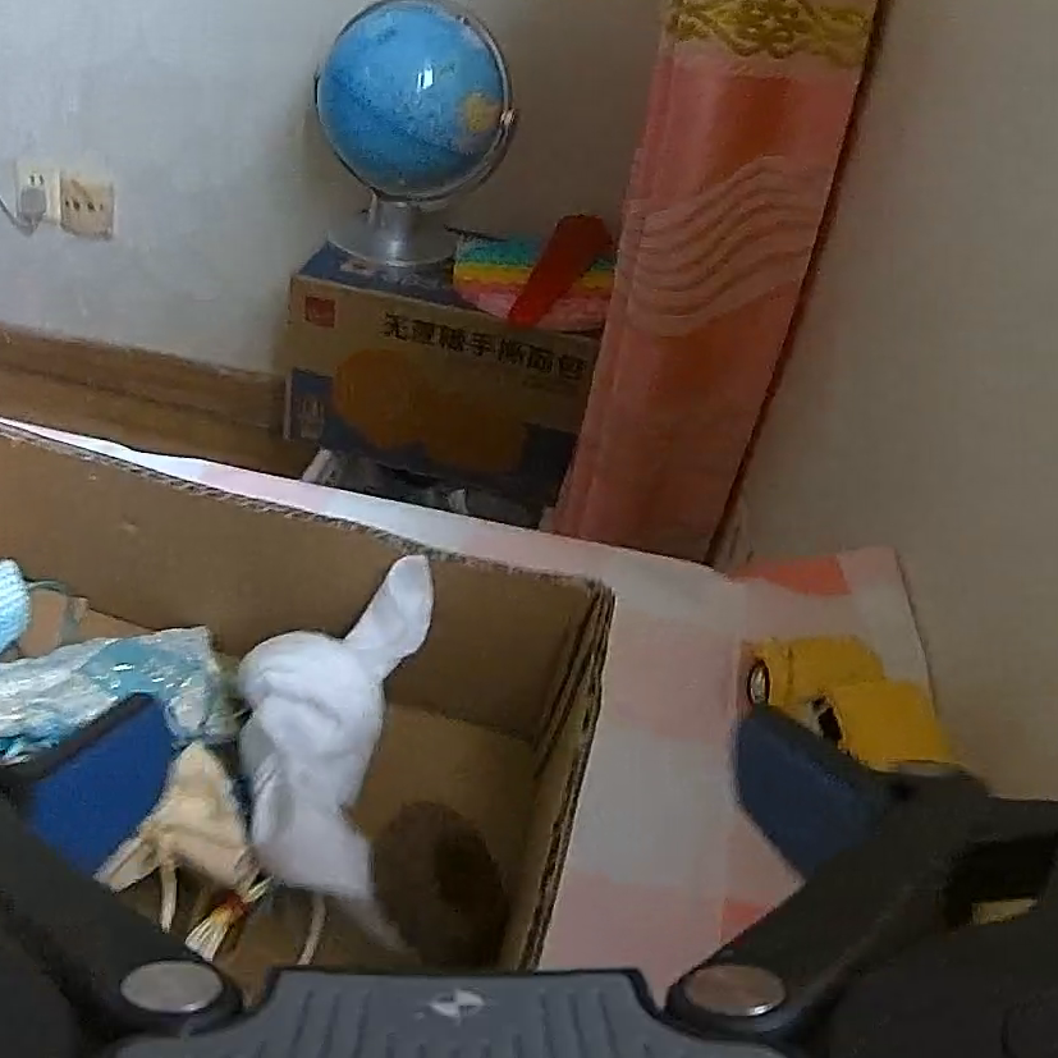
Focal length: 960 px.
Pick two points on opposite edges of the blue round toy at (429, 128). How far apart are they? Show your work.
True span: about 18.9 cm
Edge pixels: (330, 142), (515, 116)
Span in the image = sqrt((515 - 330)^2 + (142 - 116)^2) = 187 px
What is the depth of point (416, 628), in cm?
25.8
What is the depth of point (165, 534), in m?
0.276
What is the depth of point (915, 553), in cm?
38.9
